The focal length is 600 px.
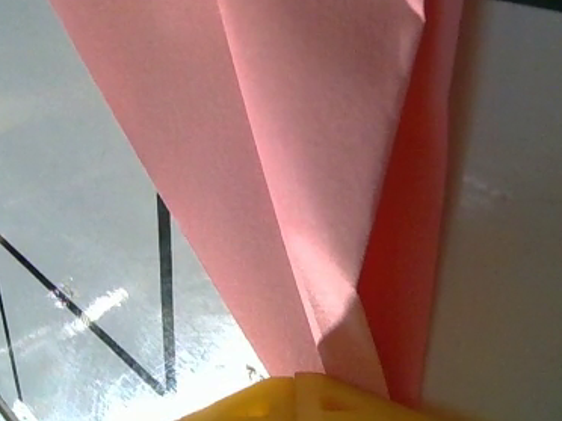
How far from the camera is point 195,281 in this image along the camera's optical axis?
113 millimetres

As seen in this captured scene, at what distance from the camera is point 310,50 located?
70mm

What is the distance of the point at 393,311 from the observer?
0.255 feet

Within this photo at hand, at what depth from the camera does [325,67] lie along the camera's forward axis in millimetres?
70

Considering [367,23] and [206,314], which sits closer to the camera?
[367,23]

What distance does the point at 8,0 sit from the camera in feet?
0.426

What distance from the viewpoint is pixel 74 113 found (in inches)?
4.93

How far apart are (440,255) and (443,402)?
2.1cm

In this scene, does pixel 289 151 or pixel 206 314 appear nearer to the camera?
pixel 289 151

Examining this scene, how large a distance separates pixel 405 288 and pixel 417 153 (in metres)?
0.018

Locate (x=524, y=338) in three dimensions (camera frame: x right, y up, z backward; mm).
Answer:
(27, -14, -67)

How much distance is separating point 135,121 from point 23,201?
0.238ft

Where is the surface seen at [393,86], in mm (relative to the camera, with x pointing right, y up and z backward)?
(12, 14, -65)

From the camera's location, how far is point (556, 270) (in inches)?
2.44

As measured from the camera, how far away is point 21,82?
13.8 centimetres

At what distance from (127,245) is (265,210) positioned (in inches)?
1.90

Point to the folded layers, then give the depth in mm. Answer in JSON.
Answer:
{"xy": [296, 47], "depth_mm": 72}

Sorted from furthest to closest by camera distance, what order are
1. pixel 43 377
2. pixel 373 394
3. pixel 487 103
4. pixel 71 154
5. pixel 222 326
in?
pixel 43 377
pixel 71 154
pixel 222 326
pixel 373 394
pixel 487 103
